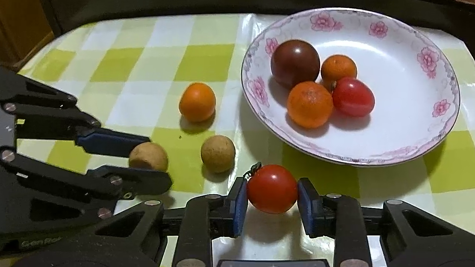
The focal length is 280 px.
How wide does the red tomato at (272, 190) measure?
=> 25 mm.
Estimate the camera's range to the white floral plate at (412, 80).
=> 235 mm.
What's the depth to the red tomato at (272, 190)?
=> 133 mm.
